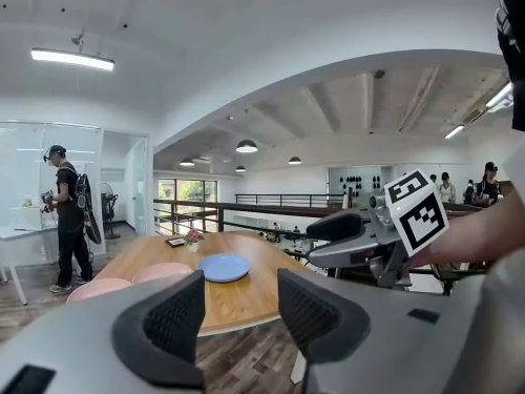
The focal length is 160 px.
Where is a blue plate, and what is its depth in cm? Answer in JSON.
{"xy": [224, 267], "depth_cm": 71.5}
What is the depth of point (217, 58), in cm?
176.8
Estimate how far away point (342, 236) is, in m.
0.236
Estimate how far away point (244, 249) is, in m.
0.959
